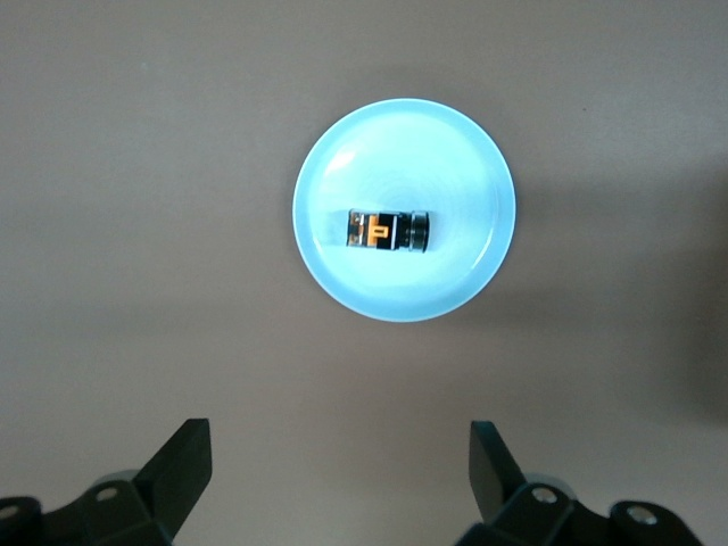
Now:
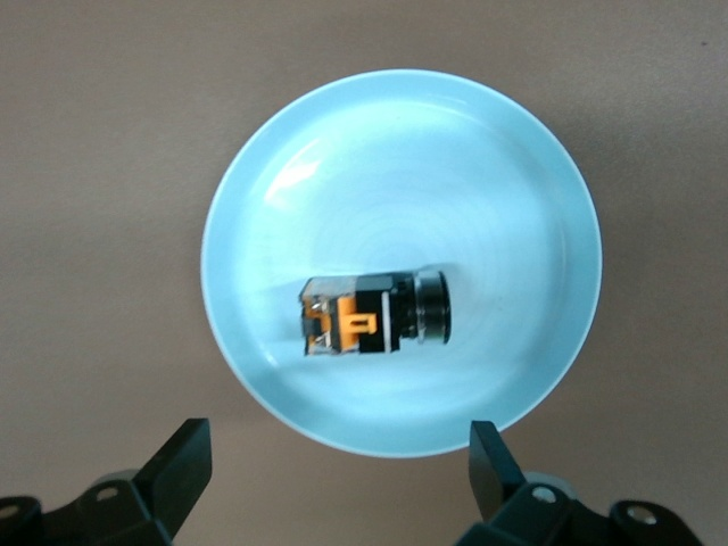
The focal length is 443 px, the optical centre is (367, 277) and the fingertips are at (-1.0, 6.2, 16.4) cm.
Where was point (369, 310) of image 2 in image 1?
[386, 224]
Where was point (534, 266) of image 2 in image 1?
[480, 216]
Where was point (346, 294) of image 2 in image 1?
[374, 214]
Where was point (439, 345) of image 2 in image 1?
[420, 253]
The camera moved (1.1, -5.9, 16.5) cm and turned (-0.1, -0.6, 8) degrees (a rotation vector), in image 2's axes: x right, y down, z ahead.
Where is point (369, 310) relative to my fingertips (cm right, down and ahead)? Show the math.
In image 1: (386, 224)
Lens distortion: small
Corrected for the turn = (386, 224) rotated by (0.1, 0.6, -8) degrees = (383, 221)
Shift in y = 221 - 310 = -89 px
Pixels from centre = 221 - 277 = -56 px
Depth = (focal length * move down - pixels from centre * move ahead) / shift = (443 * (-5.9) - (-56) * 16.5) / (-89) = (-2613.7 - (-924)) / (-89) = -1689.7 / (-89) = 19.0 cm
Right of the camera = (x - centre x) * depth / focal length = (369 - 367) * 19.0 / 443 = 0.1 cm
Down from the camera = (y - centre y) * depth / focal length = (310 - 277) * 19.0 / 443 = 1.4 cm
From the fingertips = (right, down, depth) - fingertips = (0.1, 1.4, 19.0) - (-1.0, 6.2, 16.4) = (1.1, -4.8, 2.6) cm
Between the fingers? no
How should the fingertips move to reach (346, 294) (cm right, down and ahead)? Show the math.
In image 1: (374, 214)
Lens distortion: small
Corrected for the turn = (374, 214) rotated by (0.1, 0.6, -8) degrees = (370, 213)
Shift in y = 213 - 294 = -81 px
Pixels from centre = 213 - 277 = -64 px
Depth = (focal length * move down - pixels from centre * move ahead) / shift = (443 * (-5.9) - (-64) * 16.5) / (-81) = (-2613.7 - (-1056)) / (-81) = -1557.7 / (-81) = 19.2 cm
Right of the camera = (x - centre x) * depth / focal length = (346 - 367) * 19.2 / 443 = -0.9 cm
Down from the camera = (y - centre y) * depth / focal length = (294 - 277) * 19.2 / 443 = 0.7 cm
From the fingertips = (right, down, depth) - fingertips = (-0.9, 0.7, 19.2) - (-1.0, 6.2, 16.4) = (0.1, -5.5, 2.8) cm
Between the fingers? no
